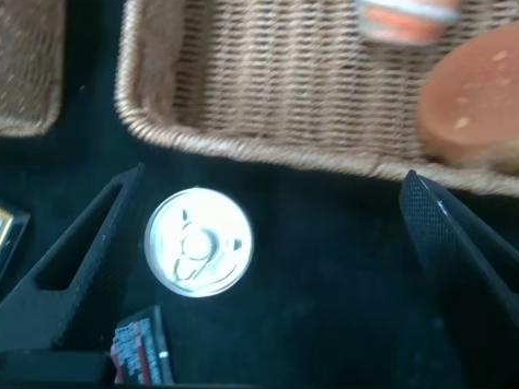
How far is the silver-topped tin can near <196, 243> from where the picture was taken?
~8.6 in.
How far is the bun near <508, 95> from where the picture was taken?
~6.6 in.
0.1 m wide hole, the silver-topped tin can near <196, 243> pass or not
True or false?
True.
